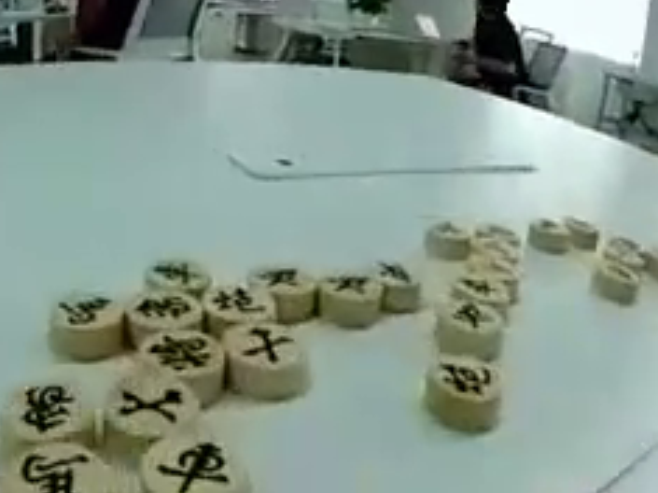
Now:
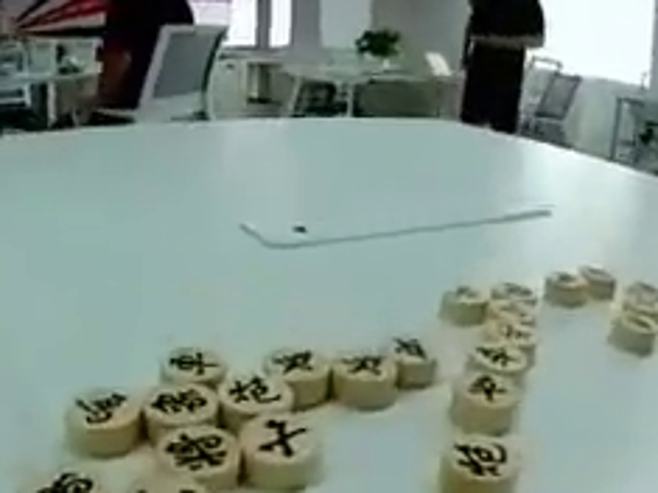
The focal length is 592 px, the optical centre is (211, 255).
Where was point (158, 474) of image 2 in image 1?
[142, 374]
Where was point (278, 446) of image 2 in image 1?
[263, 352]
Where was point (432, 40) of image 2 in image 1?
[423, 3]
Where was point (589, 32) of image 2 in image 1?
[581, 7]
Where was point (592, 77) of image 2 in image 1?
[581, 51]
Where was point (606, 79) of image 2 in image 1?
[596, 55]
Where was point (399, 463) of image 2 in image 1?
[383, 379]
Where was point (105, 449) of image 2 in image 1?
[87, 352]
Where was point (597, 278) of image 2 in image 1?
[580, 229]
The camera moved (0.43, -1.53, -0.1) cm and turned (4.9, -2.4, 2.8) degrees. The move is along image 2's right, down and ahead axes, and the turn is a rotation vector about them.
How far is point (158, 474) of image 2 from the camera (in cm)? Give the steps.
Match in image 1: (142, 374)
Lens distortion: too large to triangulate
Estimated depth ≈ 16.7 cm
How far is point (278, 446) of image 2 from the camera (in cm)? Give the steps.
Match in image 1: (263, 352)
Lens distortion: too large to triangulate
Estimated depth ≈ 17.7 cm
